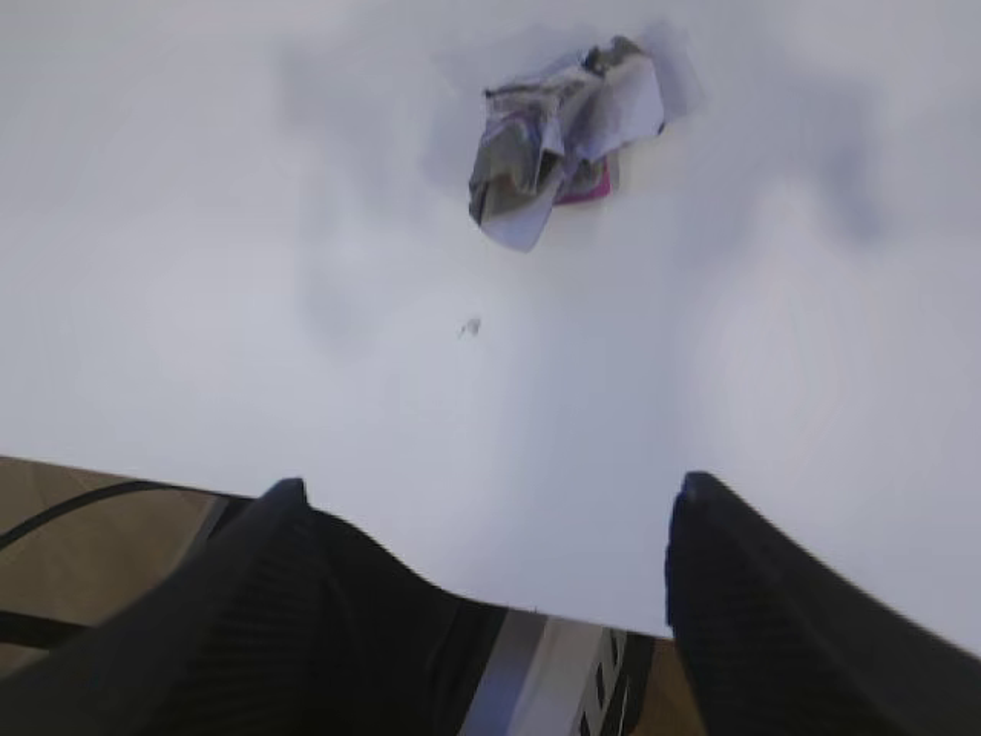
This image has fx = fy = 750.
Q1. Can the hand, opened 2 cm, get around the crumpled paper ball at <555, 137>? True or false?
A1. false

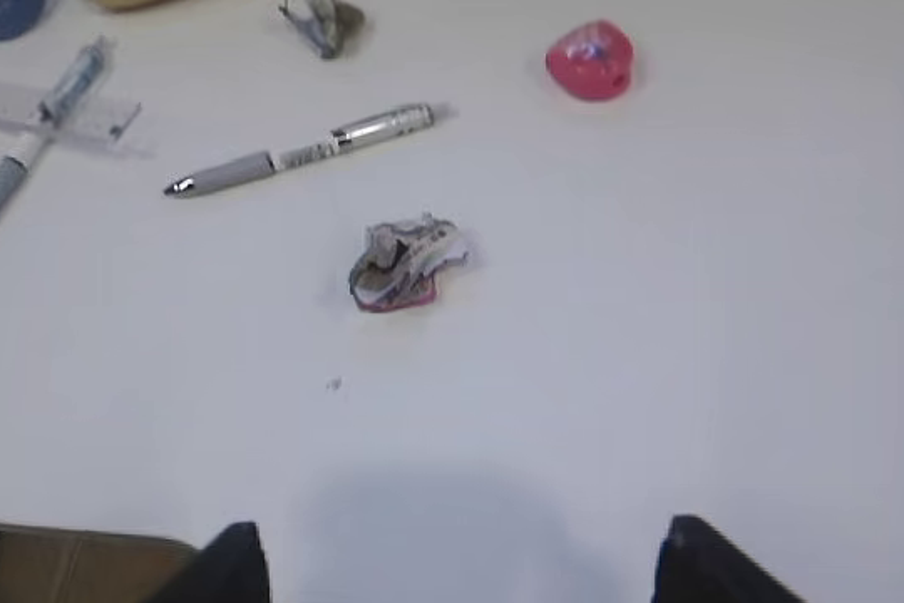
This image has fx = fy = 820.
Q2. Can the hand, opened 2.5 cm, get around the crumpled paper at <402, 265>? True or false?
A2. false

